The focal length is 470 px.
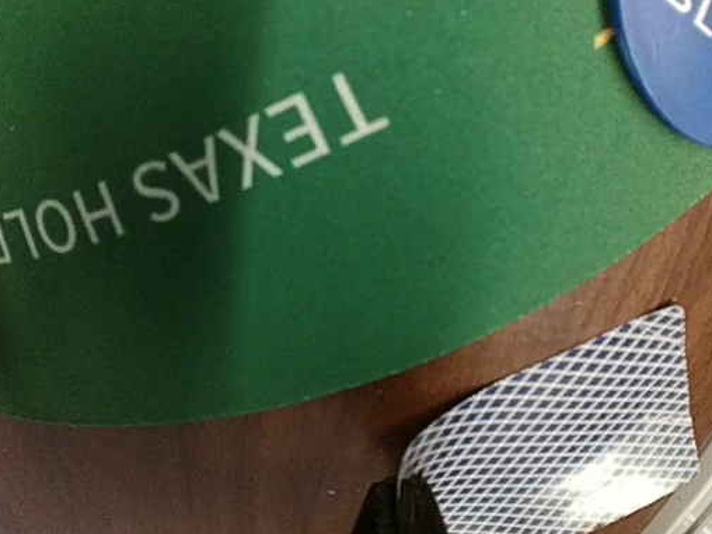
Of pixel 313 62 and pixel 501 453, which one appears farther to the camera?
pixel 501 453

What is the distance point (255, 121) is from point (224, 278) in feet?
0.091

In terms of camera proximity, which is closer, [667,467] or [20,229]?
[20,229]

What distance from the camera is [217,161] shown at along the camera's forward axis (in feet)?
0.235

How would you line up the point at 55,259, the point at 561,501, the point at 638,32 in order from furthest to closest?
the point at 561,501 → the point at 55,259 → the point at 638,32

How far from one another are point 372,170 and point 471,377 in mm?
47

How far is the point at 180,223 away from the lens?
76 millimetres

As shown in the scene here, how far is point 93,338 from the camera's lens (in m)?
0.087

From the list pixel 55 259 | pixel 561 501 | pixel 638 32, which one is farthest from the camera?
pixel 561 501

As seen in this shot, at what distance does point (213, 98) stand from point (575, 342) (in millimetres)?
81

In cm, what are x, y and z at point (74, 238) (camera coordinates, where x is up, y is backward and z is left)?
(0.5, -7.8, 5.3)

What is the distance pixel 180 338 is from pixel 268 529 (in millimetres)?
67

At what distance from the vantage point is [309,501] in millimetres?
110

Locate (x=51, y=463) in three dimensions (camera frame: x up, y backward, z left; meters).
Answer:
(-0.056, -0.110, 0.089)

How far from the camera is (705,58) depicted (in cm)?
5.7

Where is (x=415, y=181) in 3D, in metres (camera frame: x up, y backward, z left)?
(0.013, -0.072, -0.009)

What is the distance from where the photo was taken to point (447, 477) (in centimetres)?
10.1

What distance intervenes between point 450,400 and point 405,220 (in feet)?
0.137

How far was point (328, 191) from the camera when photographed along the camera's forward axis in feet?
0.241

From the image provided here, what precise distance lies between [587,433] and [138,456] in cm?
11.0

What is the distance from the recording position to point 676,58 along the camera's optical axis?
0.190 feet

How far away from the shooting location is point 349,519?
4.48 inches

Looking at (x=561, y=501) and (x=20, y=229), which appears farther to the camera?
(x=561, y=501)
